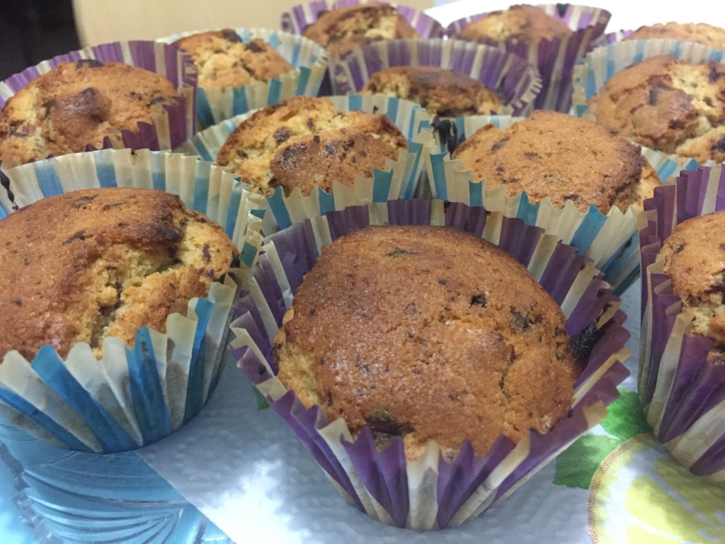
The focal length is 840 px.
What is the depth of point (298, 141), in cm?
21.5
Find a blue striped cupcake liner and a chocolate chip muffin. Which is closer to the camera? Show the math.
Blue striped cupcake liner: pixel (556, 222), depth ≈ 19.7 cm
Chocolate chip muffin: pixel (427, 340), depth ≈ 15.9 cm
Comparison: 15.9 < 19.7
Answer: chocolate chip muffin
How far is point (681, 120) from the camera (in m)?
0.230
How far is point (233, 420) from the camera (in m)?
0.187
